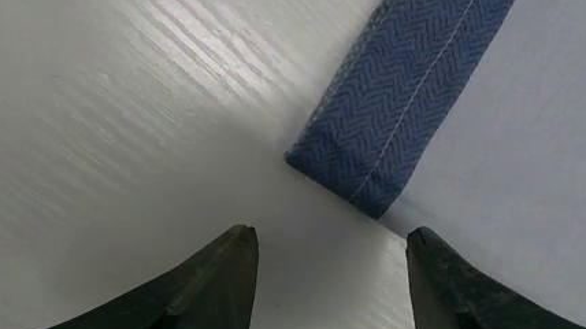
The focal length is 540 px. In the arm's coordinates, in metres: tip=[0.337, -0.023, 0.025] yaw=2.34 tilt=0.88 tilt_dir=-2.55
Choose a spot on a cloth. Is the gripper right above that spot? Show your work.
Cloth: at (560, 93)
Spot straight below the gripper: (326, 234)
Gap right in the image ≈ 0.075 m
Gap up in the image ≈ 0.043 m
Image right, in the arm's axes = (cos(yaw), sin(yaw)) = (cos(2.34), sin(2.34)) = (-0.696, 0.718)
Image up, in the arm's axes = (-sin(yaw), cos(yaw)) = (-0.718, -0.696)
Move = gap right × image right + gap up × image up = 0.075 × (-0.696, 0.718) + 0.043 × (-0.718, -0.696) = (-0.083, 0.024) m
New position = tip + move = (0.337, -0.023) + (-0.083, 0.024) = (0.254, 0.001) m
Distance to move = √((-0.083)² + 0.024²) = 0.086 m
Lined up (within 0.02 m)? 0.086 ≥ 0.02, so no
